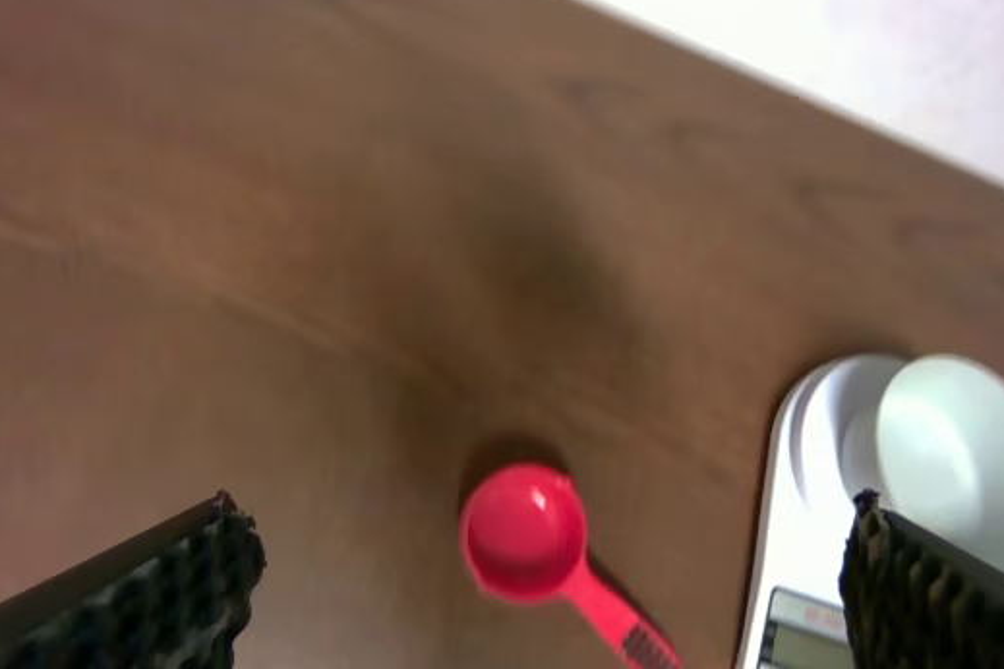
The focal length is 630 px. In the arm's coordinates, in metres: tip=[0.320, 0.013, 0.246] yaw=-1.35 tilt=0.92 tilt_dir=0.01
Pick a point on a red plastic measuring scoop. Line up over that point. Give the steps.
Red plastic measuring scoop: at (523, 517)
Going straight down, the gripper lands at: (421, 592)
Error right in the picture ≈ 0.051 m
Error up in the picture ≈ 0.038 m
Picture right, in the arm's axes = (cos(yaw), sin(yaw)) = (cos(-1.35), sin(-1.35)) = (0.219, -0.976)
Picture up, in the arm's axes = (-sin(yaw), cos(yaw)) = (0.976, 0.219)
Move = error right · picture right + error up · picture up = 0.051 · (0.219, -0.976) + 0.038 · (0.976, 0.219) = (0.048, -0.041) m
Target = tip + move = (0.320, 0.013) + (0.048, -0.041) = (0.368, -0.028) m
Distance to move = √(0.048² + (-0.041)²) = 0.063 m
Lined up before moving (within 0.02 m)? 0.063 ≥ 0.02, so no
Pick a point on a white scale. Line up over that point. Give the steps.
White scale: at (794, 639)
Going straight down, the gripper lands at: (421, 592)
Error right in the picture ≈ 0.198 m
Error up in the picture ≈ -0.022 m
Picture right, in the arm's axes = (cos(yaw), sin(yaw)) = (cos(-1.35), sin(-1.35)) = (0.219, -0.976)
Picture up, in the arm's axes = (-sin(yaw), cos(yaw)) = (0.976, 0.219)
Move = error right · picture right + error up · picture up = 0.198 · (0.219, -0.976) + (-0.022) · (0.976, 0.219) = (0.022, -0.198) m
Target = tip + move = (0.320, 0.013) + (0.022, -0.198) = (0.342, -0.185) m
Distance to move = √(0.022² + (-0.198)²) = 0.199 m
Lined up before moving (within 0.02 m)? 0.199 ≥ 0.02, so no
